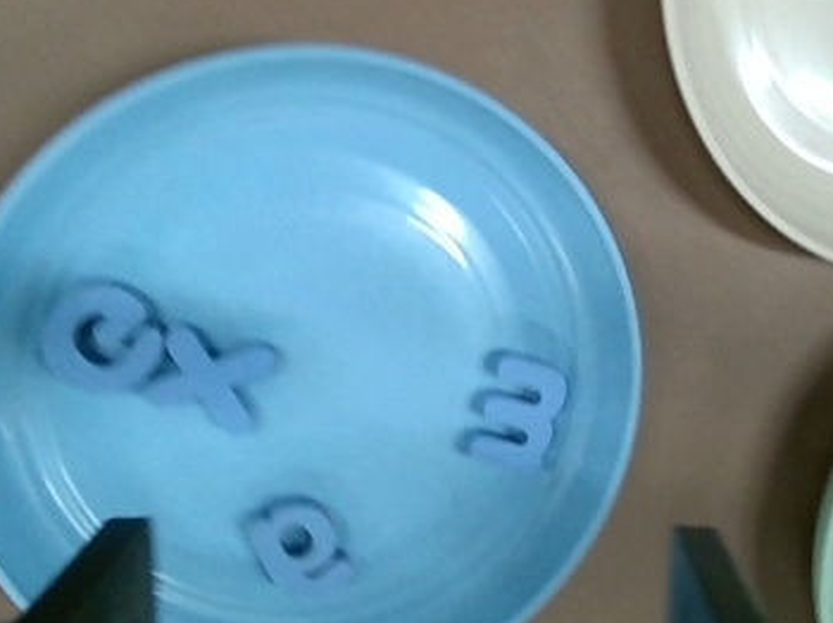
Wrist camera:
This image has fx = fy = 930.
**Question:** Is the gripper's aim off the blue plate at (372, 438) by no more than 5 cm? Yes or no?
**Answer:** yes

